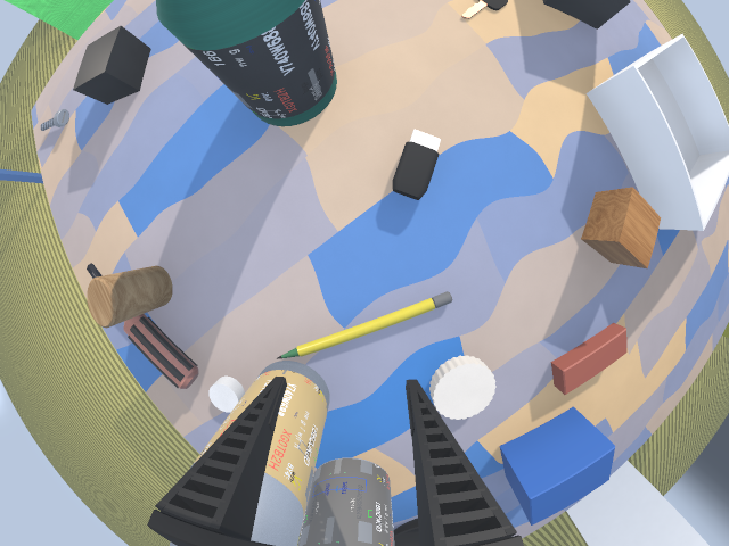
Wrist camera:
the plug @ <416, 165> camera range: 6.4 inches
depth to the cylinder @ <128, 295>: 5.5 inches
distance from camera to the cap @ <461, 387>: 7.2 inches
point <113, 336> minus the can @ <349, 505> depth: 1.8 inches
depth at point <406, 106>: 6.7 inches
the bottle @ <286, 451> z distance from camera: 4.4 inches
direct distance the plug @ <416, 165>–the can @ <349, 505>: 8.7 inches
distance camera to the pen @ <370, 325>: 7.2 inches
